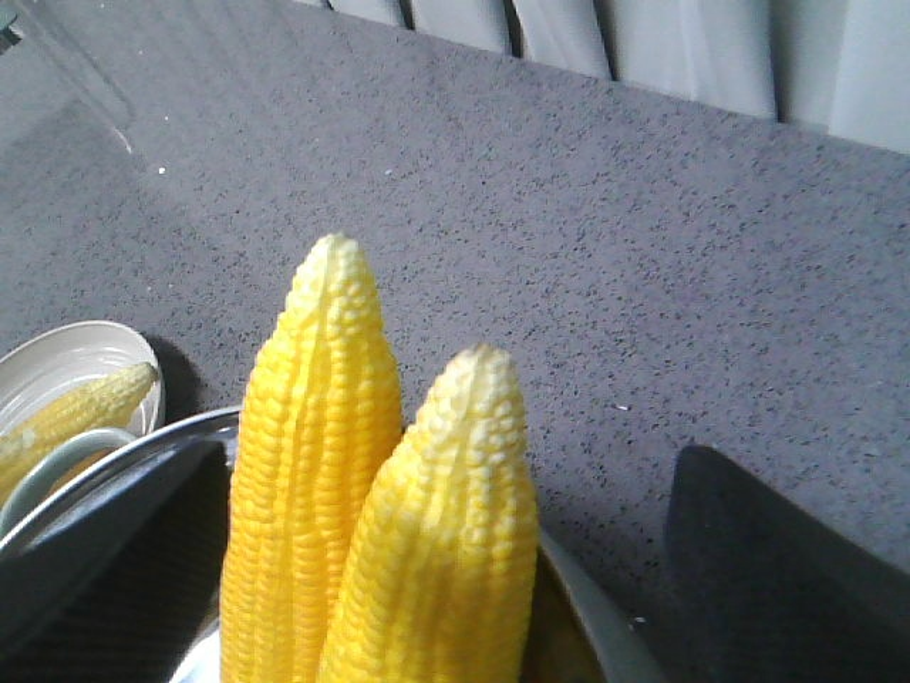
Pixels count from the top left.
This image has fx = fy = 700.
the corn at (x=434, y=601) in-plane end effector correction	Left by 0.4 centimetres and down by 3.6 centimetres
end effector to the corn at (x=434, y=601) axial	1.4 centimetres
